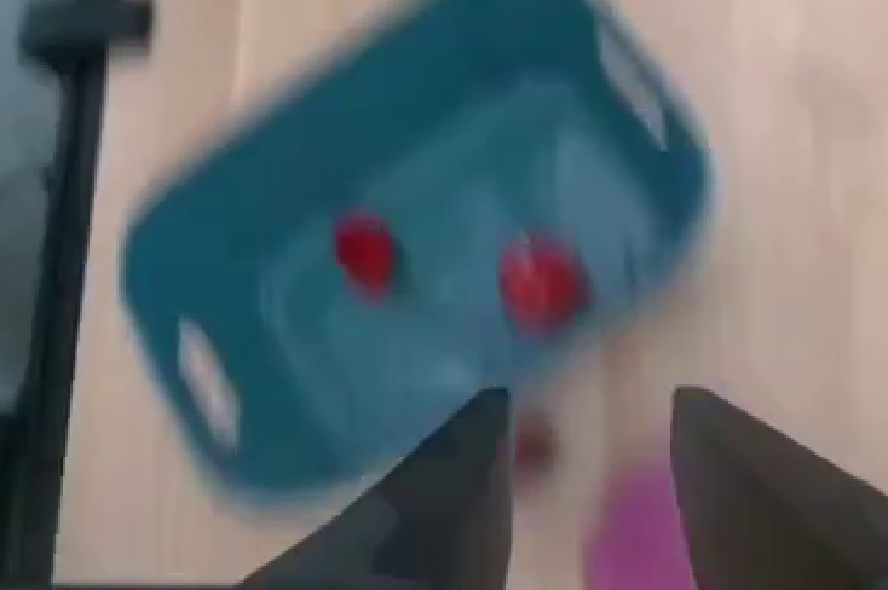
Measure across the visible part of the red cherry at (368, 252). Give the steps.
Physical span ≈ 2.8 cm
Endpoints: (337, 221), (393, 277)
Span in pixels = √((393 − 337)² + (277 − 221)²) = 79 px
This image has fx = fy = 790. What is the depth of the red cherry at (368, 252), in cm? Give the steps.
Distance from the camera = focal length × physical span ÷ span in pixels = 790 × 2.8 ÷ 79 = 28.0 cm
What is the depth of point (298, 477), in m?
0.220
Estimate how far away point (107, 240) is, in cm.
29.6
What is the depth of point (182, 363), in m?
0.223
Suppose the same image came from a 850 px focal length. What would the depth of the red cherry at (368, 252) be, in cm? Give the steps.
Distance from the camera = focal length × physical span ÷ span in pixels = 850 × 2.8 ÷ 79 = 30.1 cm
